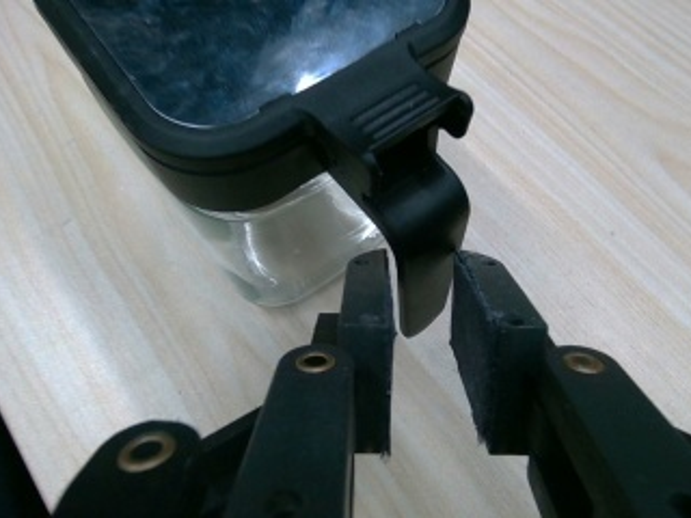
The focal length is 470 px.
The camera sees the black clip-lock lid at (247, 65) at a depth of 8.9 centimetres.
By my estimate, point (400, 426) is 14.3 centimetres from the camera.
A straight line from point (134, 393) to the black clip-lock lid at (247, 65) would be 10.7 centimetres long.
The straight-line distance between point (525, 251) and point (147, 367) is 13.3 centimetres.
The distance from the camera to point (113, 175) is 17.9 centimetres.
The range from the camera to point (147, 367) is 15.1 centimetres.
